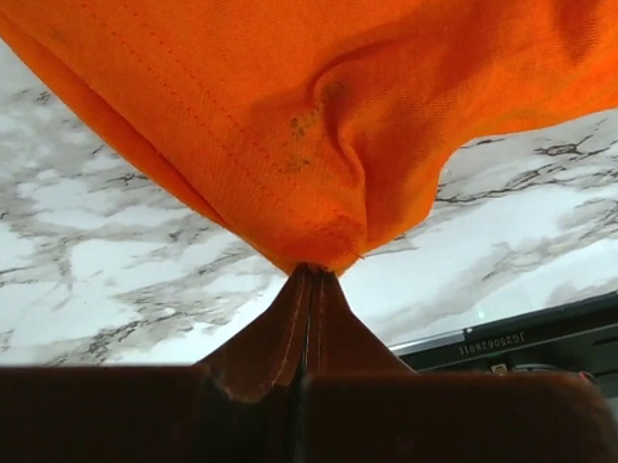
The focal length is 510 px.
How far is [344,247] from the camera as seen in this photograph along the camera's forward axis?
0.158m

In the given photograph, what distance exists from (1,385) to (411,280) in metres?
0.185

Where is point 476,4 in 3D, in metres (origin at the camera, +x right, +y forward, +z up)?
(0.041, 0.119, 0.055)

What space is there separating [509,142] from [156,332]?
6.45 inches

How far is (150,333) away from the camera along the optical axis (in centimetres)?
22.7

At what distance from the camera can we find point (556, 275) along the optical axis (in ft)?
0.698

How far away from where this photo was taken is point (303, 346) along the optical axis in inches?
3.50

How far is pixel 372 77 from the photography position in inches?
5.12

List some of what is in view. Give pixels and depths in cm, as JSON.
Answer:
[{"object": "orange t-shirt", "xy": [309, 52], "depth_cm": 12.8}]

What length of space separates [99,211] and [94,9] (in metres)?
0.070

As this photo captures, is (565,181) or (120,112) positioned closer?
(120,112)

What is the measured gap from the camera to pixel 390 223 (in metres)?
0.154

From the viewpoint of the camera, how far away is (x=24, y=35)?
0.394 feet

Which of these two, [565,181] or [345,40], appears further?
[565,181]

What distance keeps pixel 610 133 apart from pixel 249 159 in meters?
0.114

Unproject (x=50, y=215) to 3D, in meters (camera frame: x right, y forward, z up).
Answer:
(-0.084, 0.169, 0.005)

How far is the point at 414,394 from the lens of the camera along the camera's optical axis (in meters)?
0.032

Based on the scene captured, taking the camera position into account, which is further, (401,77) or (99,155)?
(99,155)
